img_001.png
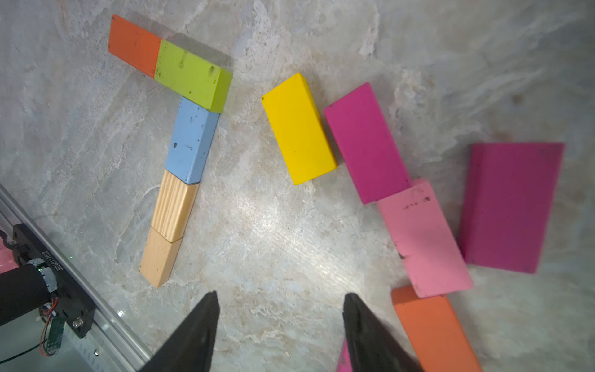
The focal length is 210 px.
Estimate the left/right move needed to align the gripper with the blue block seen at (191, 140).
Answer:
Left: 7.7 cm.
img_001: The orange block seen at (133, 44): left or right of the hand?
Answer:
Left.
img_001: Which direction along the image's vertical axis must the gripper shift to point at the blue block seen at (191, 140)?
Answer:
Up.
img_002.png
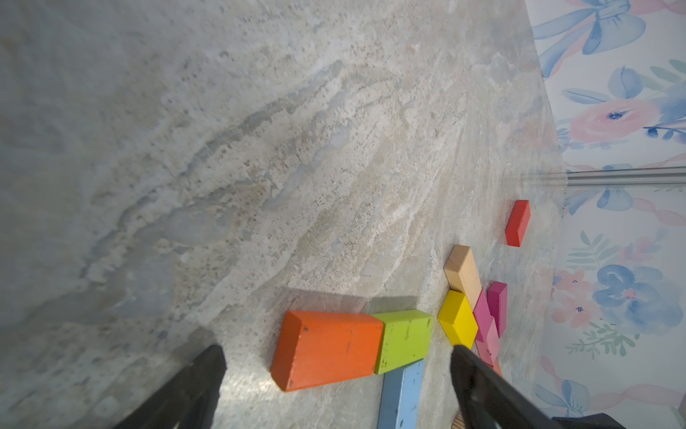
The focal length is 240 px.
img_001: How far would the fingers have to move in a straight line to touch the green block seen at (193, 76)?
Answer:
Approximately 16.0 cm.
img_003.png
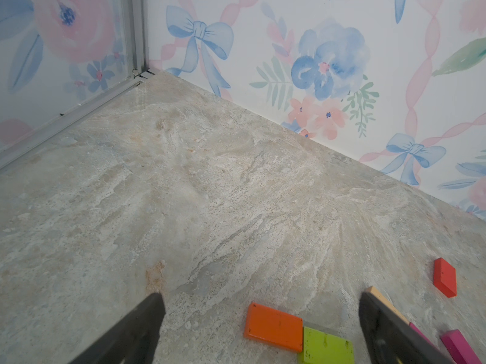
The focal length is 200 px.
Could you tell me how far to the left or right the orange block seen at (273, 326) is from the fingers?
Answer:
Right: 1.1 cm.
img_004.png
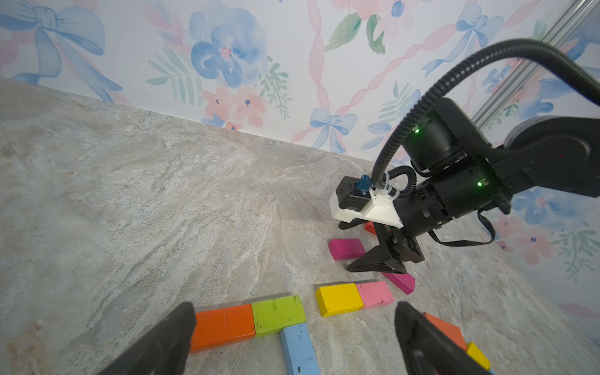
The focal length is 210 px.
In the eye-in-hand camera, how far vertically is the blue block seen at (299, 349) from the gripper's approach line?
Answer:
Down: 14.2 cm.
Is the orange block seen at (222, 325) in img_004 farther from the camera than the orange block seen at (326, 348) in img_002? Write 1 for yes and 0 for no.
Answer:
1
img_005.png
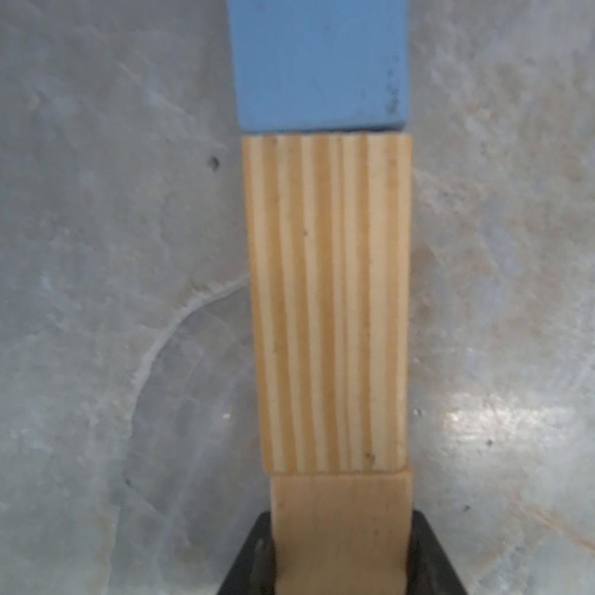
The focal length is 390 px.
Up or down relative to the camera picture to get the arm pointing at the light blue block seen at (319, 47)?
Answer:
Up.
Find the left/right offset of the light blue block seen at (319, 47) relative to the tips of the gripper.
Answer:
Left: 0.4 cm.
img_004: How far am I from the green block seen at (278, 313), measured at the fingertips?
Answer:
Approximately 15.4 cm.
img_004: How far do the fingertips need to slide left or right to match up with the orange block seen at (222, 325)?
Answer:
Left: 7.0 cm.
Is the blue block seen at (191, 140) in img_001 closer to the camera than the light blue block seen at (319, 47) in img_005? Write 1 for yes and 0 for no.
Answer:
0
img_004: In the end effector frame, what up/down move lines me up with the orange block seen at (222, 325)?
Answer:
Down: 11.2 cm.
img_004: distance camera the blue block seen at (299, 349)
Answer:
Approximately 21.2 cm.
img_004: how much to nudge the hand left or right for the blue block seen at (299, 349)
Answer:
Right: 0.3 cm.
